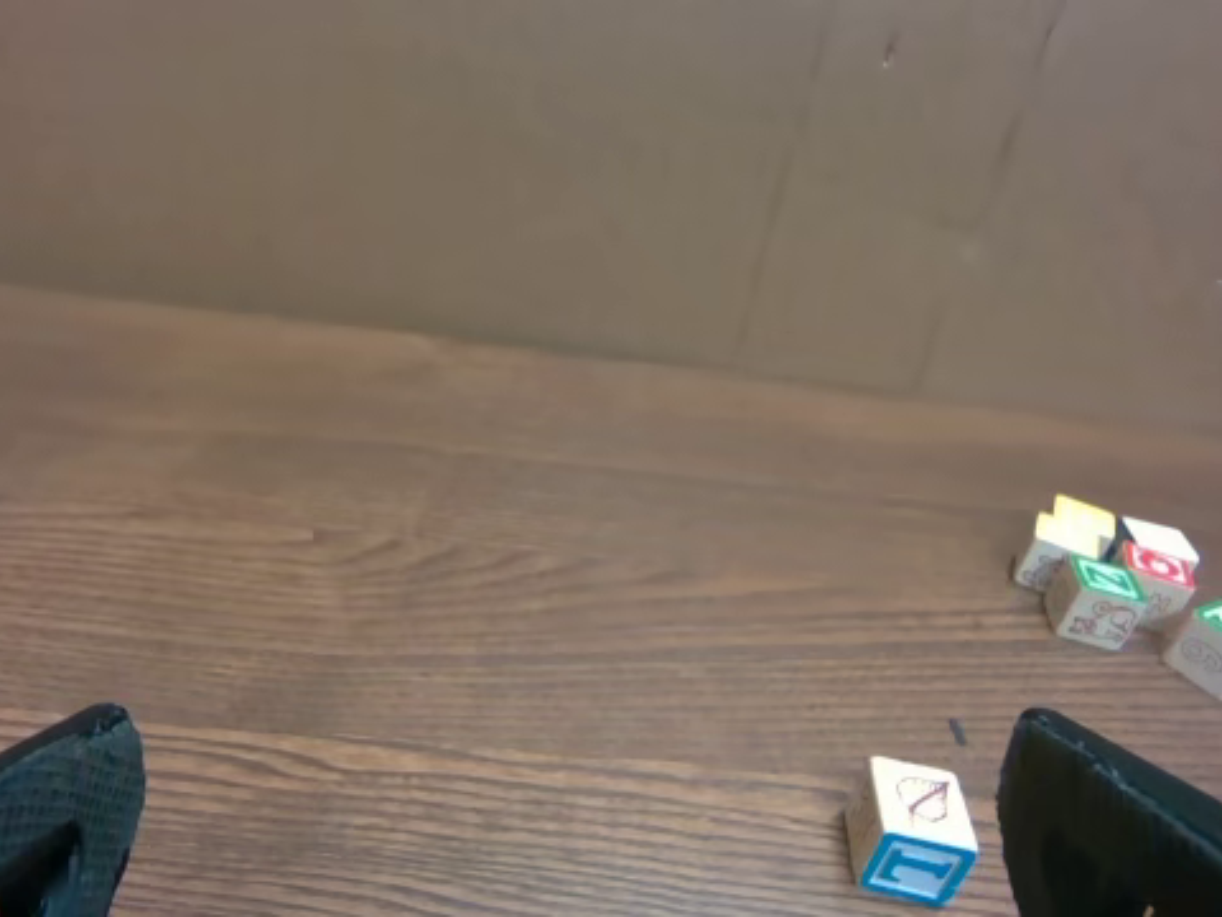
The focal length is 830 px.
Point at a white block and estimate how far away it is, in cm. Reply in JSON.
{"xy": [910, 836], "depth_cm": 25.7}
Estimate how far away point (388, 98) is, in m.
0.539
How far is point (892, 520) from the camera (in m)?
0.476
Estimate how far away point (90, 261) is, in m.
0.592
